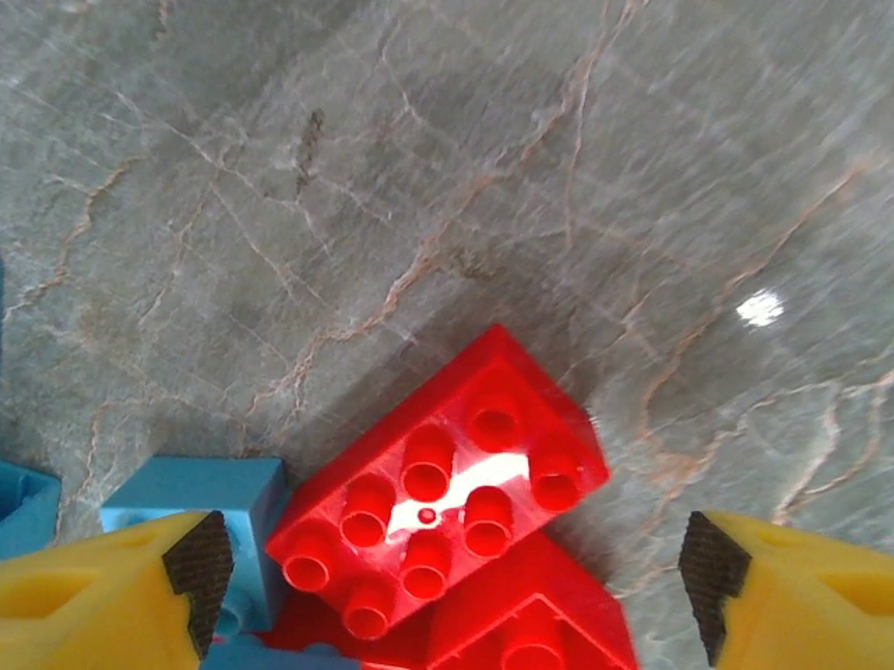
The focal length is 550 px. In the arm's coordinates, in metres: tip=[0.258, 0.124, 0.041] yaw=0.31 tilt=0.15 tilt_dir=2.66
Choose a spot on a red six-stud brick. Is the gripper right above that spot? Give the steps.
Red six-stud brick: pixel (440, 503)
Spot straight below the gripper: (459, 504)
Error right in the picture ≈ -0.003 m
Error up in the picture ≈ -0.001 m
Picture right, in the arm's axes = (cos(yaw), sin(yaw)) = (cos(0.31), sin(0.31)) = (0.952, 0.305)
Picture up, in the arm's axes = (-sin(yaw), cos(yaw)) = (-0.305, 0.952)
Move = error right * picture right + error up * picture up = -0.003 * (0.952, 0.305) + (-0.001) * (-0.305, 0.952) = (-0.003, -0.002) m
Goal = tip + move = (0.258, 0.124) + (-0.003, -0.002) = (0.255, 0.122) m
Length of the move = sqrt((-0.003)^2 + (-0.002)^2) = 0.004 m
Lined up (within 0.02 m)? 0.004 < 0.02, so yes
